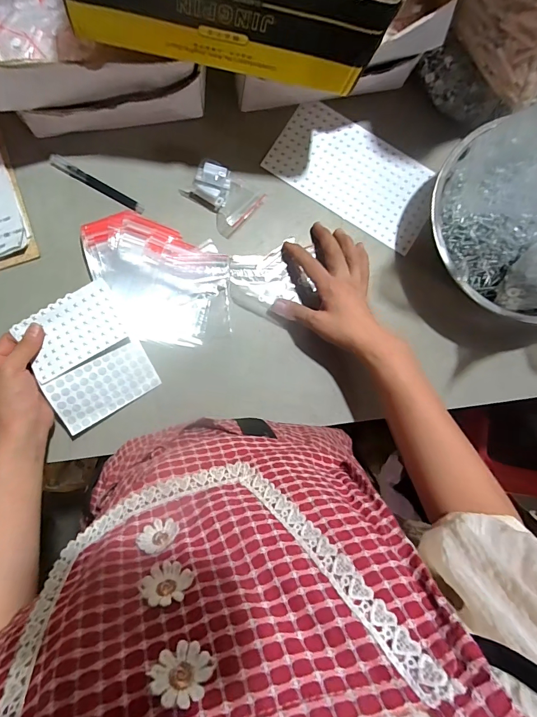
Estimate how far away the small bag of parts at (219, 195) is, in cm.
47.1
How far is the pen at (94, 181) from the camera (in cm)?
47.9
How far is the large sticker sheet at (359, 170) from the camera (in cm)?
49.7
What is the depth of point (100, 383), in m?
0.440
